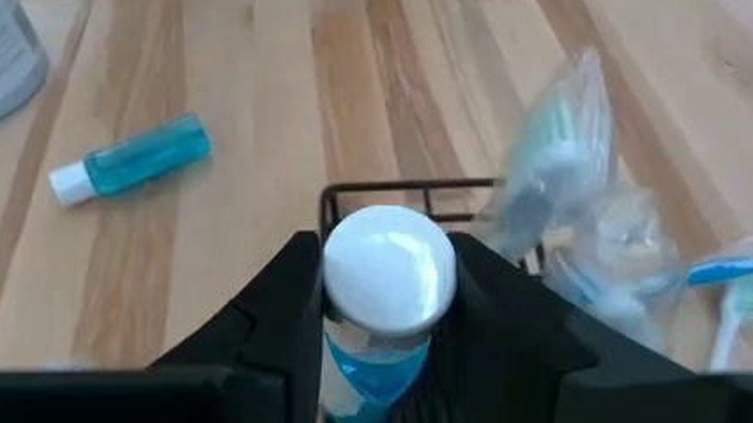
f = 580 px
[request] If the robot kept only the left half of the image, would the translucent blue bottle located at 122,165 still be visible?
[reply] yes
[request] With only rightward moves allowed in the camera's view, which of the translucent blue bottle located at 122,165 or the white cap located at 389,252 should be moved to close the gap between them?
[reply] the translucent blue bottle
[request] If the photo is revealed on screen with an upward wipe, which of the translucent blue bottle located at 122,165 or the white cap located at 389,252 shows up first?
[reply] the white cap
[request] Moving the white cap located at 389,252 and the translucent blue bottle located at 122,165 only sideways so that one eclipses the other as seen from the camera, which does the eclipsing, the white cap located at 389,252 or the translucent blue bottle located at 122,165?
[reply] the white cap
